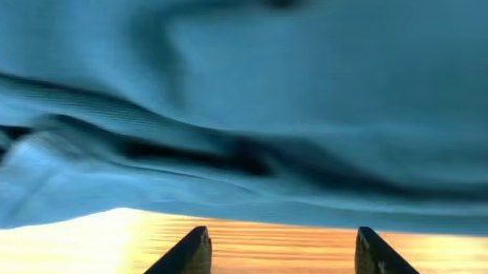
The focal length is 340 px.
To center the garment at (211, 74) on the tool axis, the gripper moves 3.5 centimeters to the left and 2.1 centimeters up.
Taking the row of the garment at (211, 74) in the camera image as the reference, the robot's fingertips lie below it.
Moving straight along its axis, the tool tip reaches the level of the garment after 8.6 centimeters.
